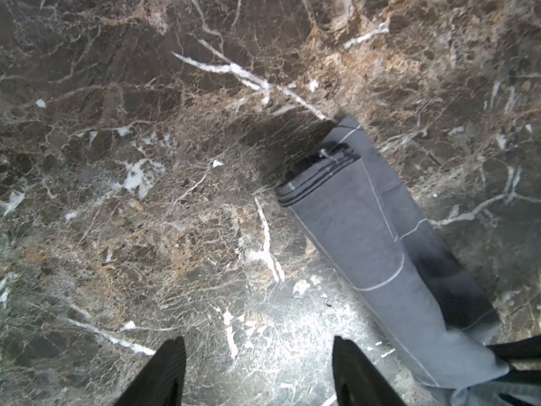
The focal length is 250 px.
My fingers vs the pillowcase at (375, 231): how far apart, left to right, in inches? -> 2.8 in right
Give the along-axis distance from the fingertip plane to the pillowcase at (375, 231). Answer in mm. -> About 76 mm
